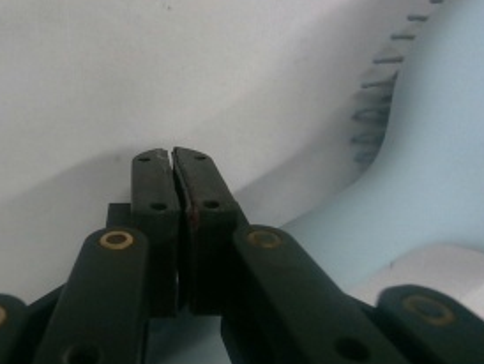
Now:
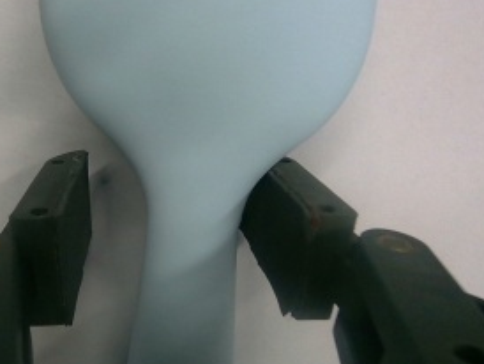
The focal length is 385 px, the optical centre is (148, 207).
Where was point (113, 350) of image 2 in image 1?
out of view
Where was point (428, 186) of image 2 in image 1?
out of view
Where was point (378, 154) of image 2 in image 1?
out of view
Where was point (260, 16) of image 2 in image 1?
out of view
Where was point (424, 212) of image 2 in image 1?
out of view
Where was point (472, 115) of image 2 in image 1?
out of view
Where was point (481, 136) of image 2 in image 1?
out of view
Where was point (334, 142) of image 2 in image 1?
out of view
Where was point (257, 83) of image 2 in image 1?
out of view
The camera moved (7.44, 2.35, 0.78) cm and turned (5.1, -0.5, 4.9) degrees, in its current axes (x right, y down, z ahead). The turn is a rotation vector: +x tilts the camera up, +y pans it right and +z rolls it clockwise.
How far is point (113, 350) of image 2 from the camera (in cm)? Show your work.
In image 1: out of view, so can't triangulate
Estimated depth ≈ 10.8 cm
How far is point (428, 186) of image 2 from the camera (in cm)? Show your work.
In image 1: out of view, so can't triangulate
Estimated depth ≈ 11.7 cm
